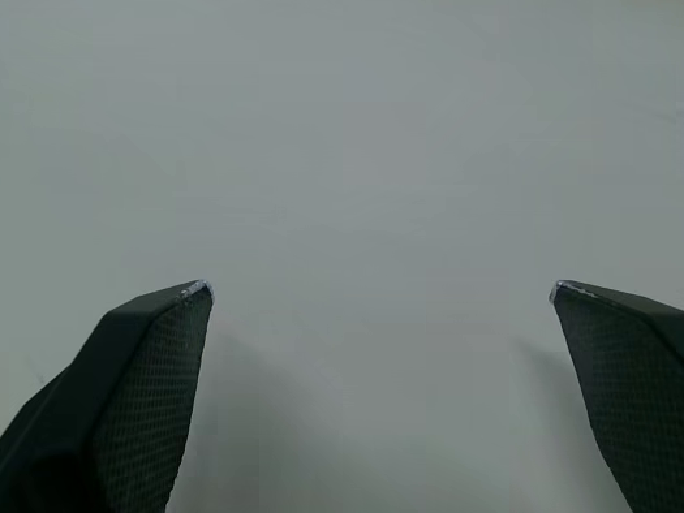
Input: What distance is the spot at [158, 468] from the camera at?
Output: About 7.3 centimetres
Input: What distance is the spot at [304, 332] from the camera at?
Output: About 12.0 centimetres
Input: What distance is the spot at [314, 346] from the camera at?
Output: About 11.8 centimetres
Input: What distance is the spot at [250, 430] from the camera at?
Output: About 10.1 centimetres
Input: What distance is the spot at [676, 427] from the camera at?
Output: About 6.6 centimetres
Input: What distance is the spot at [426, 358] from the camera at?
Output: About 11.6 centimetres
